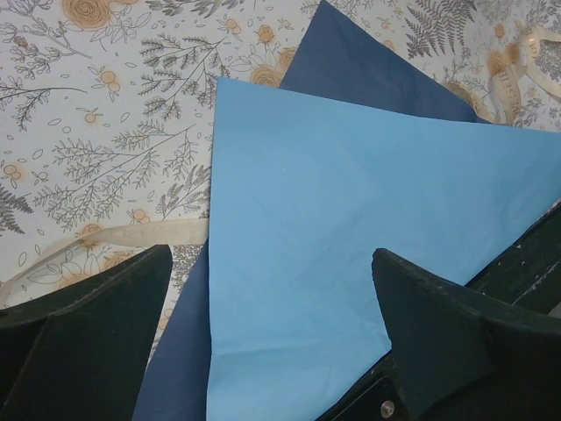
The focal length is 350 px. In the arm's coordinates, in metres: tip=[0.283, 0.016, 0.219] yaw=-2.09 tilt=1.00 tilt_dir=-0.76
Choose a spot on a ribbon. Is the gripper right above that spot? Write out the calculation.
Ribbon: pixel (180, 231)
Going straight down, the gripper lands at: (200, 245)
Error right in the picture ≈ -0.020 m
Error up in the picture ≈ 0.013 m
Picture right, in the arm's axes = (cos(yaw), sin(yaw)) = (cos(-2.09), sin(-2.09)) = (-0.496, -0.868)
Picture up, in the arm's axes = (-sin(yaw), cos(yaw)) = (0.868, -0.496)
Move = error right × picture right + error up × picture up = -0.020 × (-0.496, -0.868) + 0.013 × (0.868, -0.496) = (0.021, 0.011) m
Goal = tip + move = (0.283, 0.016) + (0.021, 0.011) = (0.304, 0.027) m
Distance to move = √(0.021² + 0.011²) = 0.024 m
Lined up (within 0.02 m)? 0.024 ≥ 0.02, so no
